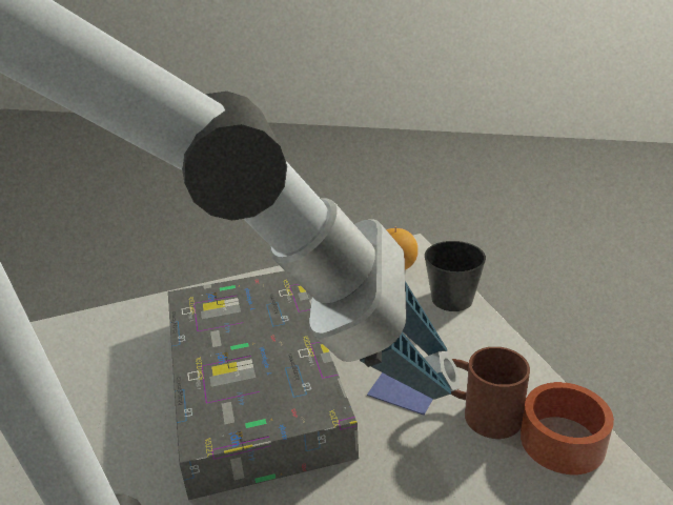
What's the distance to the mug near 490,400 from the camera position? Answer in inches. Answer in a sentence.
That's 28.3 inches.

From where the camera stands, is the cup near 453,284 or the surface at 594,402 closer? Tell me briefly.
The surface at 594,402, I think.

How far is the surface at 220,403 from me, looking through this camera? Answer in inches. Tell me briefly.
28.8 inches.

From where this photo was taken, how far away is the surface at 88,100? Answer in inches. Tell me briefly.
Depth: 13.0 inches.

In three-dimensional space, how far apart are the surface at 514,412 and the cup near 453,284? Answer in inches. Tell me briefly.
roughly 9.3 inches

